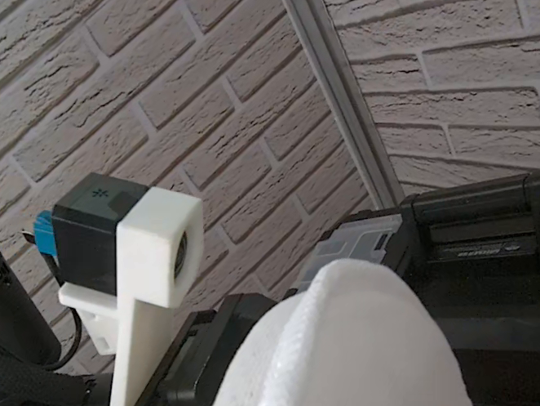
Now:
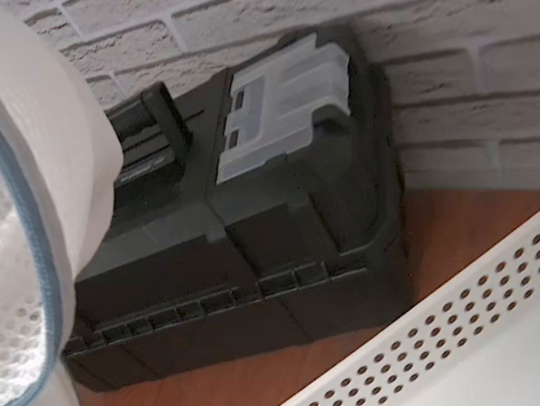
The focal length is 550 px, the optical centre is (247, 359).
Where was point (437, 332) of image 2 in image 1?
out of view
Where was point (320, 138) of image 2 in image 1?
out of view
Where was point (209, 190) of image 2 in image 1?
out of view
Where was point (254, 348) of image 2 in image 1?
out of view
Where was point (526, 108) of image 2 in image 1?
out of view
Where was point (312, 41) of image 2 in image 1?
out of view
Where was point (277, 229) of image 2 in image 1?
out of view
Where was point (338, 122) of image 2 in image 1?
out of view
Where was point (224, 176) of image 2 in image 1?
out of view
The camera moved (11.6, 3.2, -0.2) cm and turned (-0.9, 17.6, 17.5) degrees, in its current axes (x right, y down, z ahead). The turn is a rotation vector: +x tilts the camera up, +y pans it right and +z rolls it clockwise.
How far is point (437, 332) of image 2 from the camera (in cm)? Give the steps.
Same point in image 1: out of view, so can't triangulate
Estimated depth ≈ 40.9 cm
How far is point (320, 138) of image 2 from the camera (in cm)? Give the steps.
Same point in image 1: out of view, so can't triangulate
Estimated depth ≈ 38.2 cm
